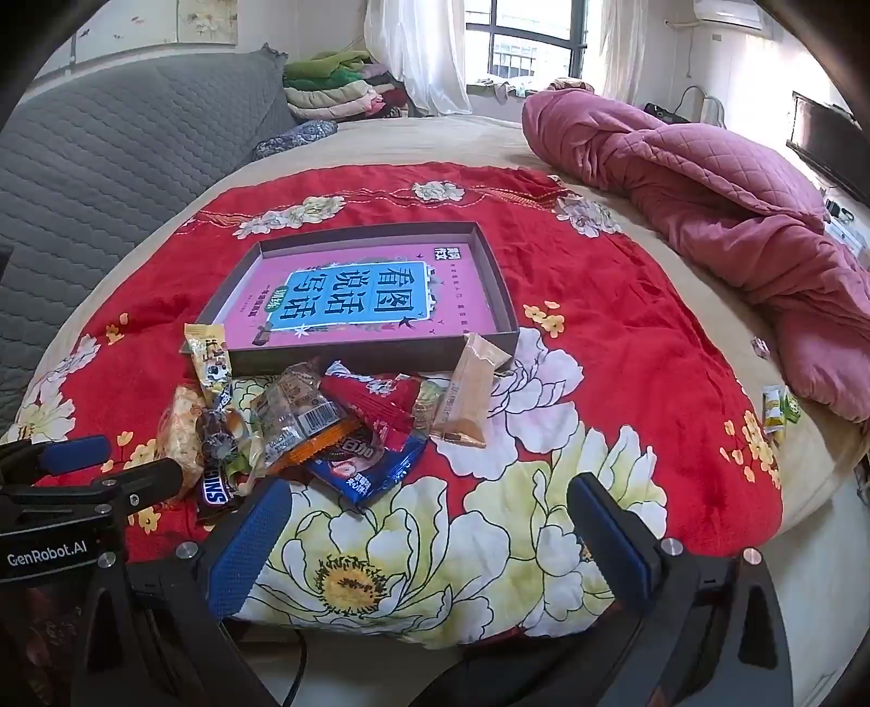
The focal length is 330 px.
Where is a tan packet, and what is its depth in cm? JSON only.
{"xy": [471, 392], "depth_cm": 22.5}
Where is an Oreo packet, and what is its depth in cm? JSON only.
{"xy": [370, 463], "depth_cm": 19.4}
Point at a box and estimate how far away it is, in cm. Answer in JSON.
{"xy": [348, 357], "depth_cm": 25.5}
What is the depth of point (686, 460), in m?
0.207
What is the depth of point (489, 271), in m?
0.337
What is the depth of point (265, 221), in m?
0.490
